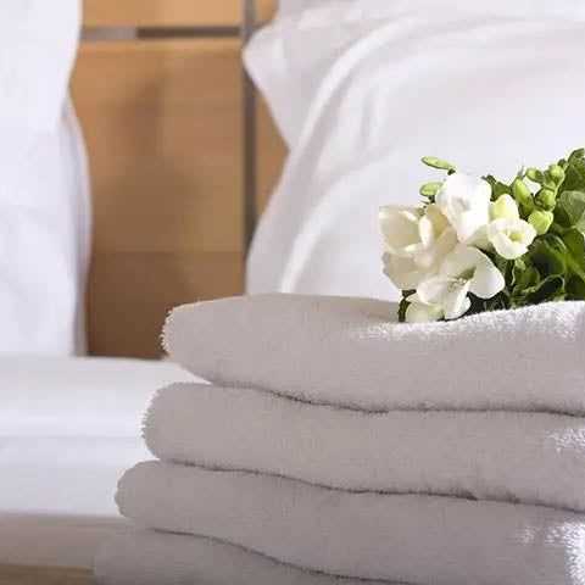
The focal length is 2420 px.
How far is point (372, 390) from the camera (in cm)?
139.2
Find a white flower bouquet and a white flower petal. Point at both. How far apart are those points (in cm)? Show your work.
White flower bouquet: pixel (503, 241), depth ≈ 137.0 cm
White flower petal: pixel (464, 204), depth ≈ 139.0 cm
Gap across the image ≈ 3.0 cm
Depth gap = 139.0 - 137.0 = 2.0 cm
Distance = √(gap across the image² + depth gap²) = √(3.0² + 2.0²) = 3.6 cm
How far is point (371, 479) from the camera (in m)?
1.384
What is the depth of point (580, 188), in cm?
144.8
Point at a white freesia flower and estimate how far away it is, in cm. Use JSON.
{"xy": [460, 283], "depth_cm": 138.6}
